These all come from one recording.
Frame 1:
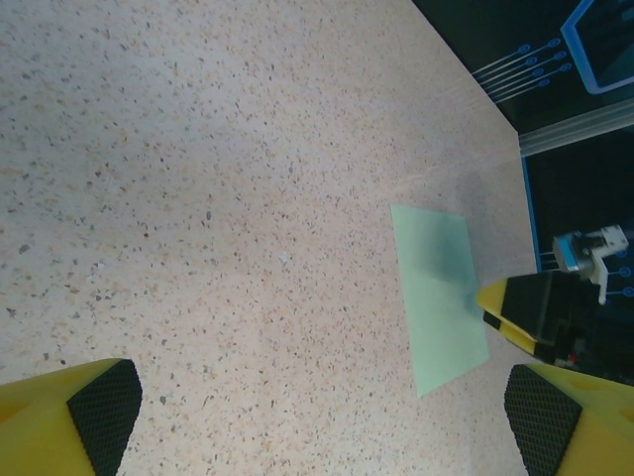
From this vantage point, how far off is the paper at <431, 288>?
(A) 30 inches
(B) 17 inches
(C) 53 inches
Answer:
B
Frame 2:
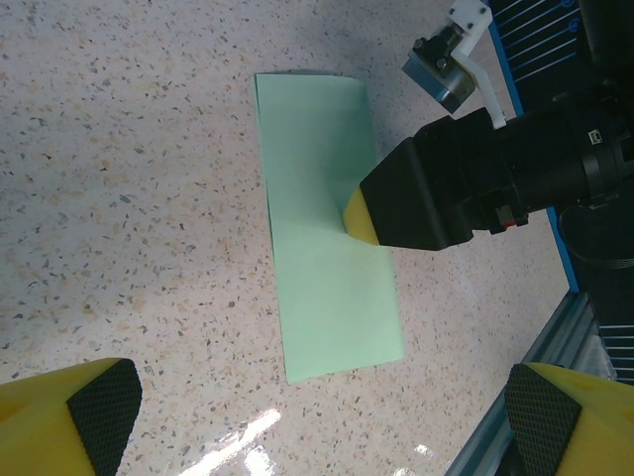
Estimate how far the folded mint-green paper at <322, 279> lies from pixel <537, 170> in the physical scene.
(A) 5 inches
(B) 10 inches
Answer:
A
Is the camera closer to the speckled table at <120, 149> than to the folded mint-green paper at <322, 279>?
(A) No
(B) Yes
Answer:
B
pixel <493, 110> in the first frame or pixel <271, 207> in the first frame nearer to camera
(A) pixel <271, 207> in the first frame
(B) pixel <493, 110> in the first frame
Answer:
A
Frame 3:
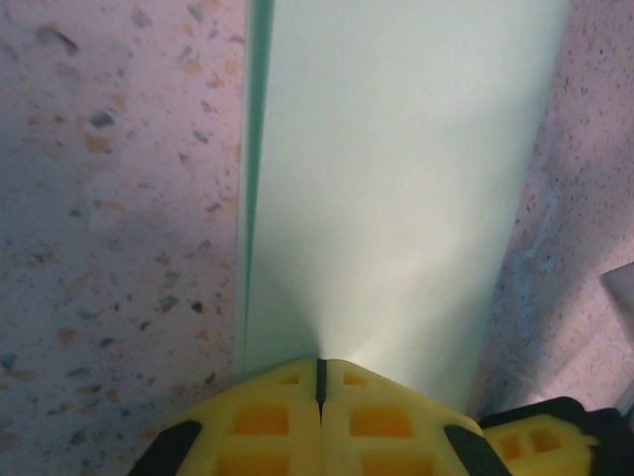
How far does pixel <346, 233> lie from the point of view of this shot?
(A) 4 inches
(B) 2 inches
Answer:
A
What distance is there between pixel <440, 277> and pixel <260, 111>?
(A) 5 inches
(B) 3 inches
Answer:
B
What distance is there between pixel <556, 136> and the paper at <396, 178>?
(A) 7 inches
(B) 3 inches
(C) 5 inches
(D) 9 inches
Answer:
B
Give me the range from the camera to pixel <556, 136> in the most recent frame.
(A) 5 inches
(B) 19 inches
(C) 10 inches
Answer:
A
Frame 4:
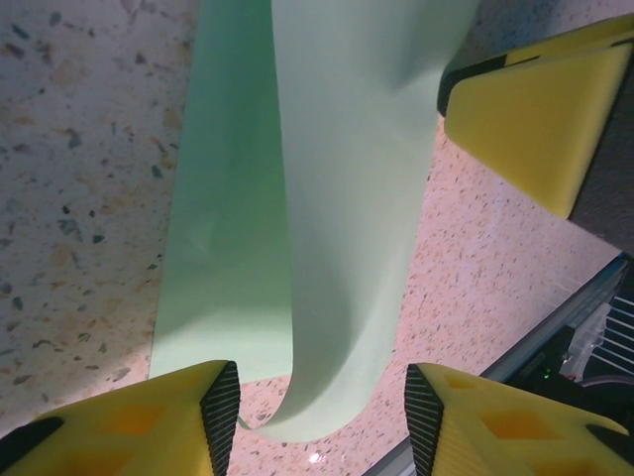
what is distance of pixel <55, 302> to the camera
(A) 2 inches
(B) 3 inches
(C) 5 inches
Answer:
B
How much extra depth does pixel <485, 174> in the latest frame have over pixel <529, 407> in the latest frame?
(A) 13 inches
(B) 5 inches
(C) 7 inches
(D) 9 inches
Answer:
B
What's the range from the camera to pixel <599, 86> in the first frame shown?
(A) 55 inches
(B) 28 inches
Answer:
B
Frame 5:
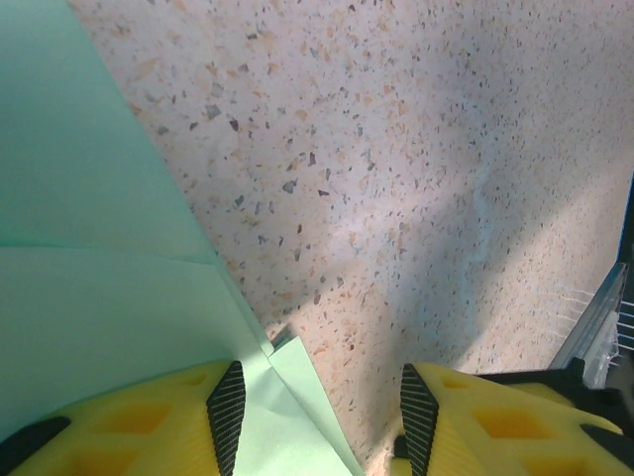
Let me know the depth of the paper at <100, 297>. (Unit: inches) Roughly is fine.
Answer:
3 inches
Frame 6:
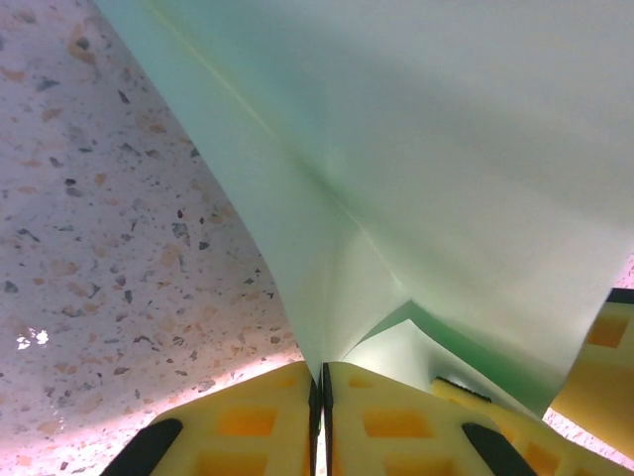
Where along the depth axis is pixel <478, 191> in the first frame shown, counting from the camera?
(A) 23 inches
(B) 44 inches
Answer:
A
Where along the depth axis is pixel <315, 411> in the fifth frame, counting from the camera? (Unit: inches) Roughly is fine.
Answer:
5 inches
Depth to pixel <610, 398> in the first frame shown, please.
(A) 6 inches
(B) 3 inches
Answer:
B
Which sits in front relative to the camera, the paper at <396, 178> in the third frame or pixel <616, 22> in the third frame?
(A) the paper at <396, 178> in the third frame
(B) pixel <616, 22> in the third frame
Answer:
A
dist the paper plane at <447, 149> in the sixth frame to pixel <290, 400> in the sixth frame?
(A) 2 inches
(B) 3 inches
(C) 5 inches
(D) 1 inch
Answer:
B
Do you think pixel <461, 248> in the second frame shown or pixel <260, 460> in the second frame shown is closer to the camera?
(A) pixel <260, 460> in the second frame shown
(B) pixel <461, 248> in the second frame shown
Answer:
A
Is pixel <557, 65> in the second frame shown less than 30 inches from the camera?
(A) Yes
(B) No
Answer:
A
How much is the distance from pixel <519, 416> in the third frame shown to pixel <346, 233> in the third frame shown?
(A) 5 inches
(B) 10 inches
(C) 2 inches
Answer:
A
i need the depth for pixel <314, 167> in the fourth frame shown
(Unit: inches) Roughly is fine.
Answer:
5 inches
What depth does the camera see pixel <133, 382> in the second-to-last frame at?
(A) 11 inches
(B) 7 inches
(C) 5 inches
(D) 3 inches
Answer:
D
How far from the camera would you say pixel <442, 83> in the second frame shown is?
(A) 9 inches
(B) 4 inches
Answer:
A
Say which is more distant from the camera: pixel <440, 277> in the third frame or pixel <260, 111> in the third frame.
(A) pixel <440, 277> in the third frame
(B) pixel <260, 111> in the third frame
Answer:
A
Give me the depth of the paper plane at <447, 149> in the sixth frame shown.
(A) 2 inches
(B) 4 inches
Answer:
B
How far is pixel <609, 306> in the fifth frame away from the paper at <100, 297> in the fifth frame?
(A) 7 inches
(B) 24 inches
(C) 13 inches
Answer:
B
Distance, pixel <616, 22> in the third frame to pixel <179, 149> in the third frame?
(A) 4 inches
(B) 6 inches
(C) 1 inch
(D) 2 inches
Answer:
B
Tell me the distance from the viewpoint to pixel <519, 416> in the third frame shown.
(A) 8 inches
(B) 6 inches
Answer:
B
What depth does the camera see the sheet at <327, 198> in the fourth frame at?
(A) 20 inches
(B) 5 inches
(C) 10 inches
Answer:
B
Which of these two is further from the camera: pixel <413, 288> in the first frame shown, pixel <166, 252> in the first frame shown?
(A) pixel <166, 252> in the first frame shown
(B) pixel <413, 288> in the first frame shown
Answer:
B
